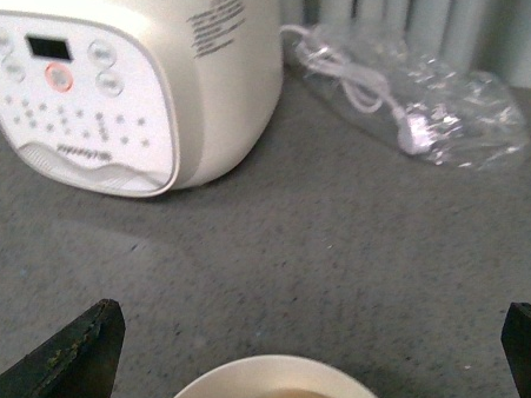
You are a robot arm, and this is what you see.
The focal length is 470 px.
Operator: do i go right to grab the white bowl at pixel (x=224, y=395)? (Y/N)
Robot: N
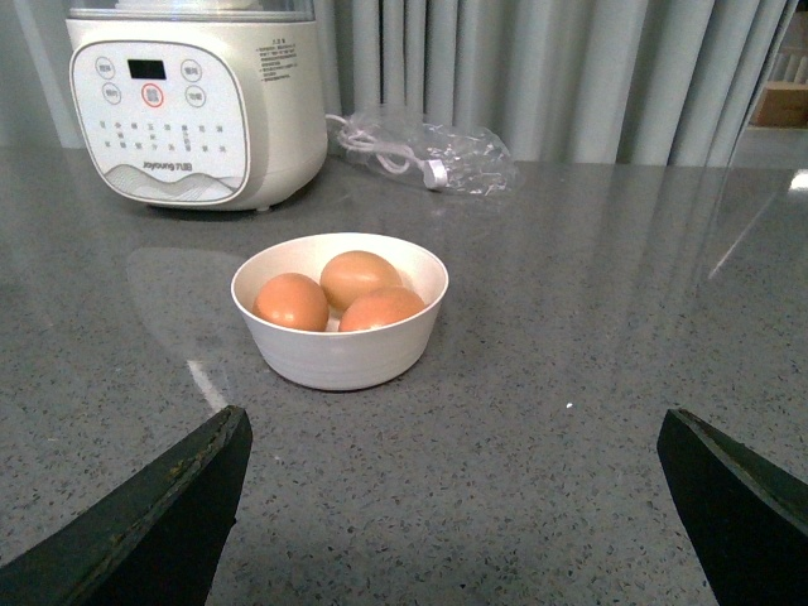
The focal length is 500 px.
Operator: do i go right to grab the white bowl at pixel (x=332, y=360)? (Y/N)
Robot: N
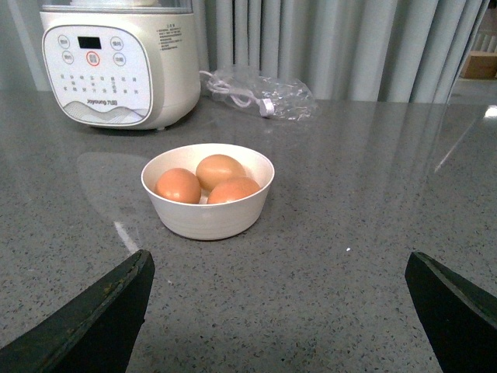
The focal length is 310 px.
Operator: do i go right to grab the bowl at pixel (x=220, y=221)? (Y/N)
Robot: N
